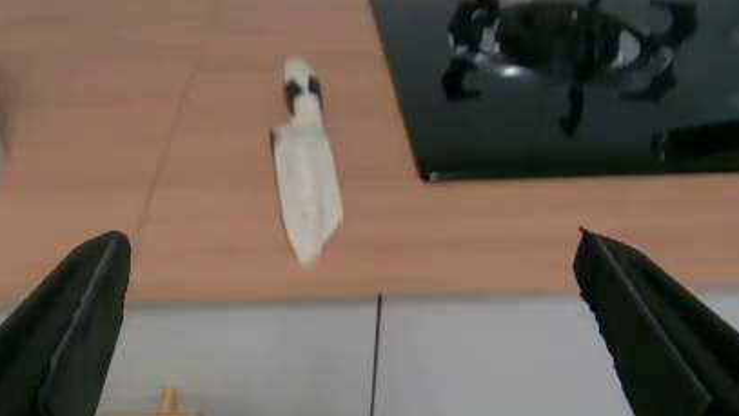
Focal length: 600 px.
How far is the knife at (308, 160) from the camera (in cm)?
43.0
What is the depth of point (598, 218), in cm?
39.4
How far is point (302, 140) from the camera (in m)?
0.445
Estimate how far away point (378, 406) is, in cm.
46.7
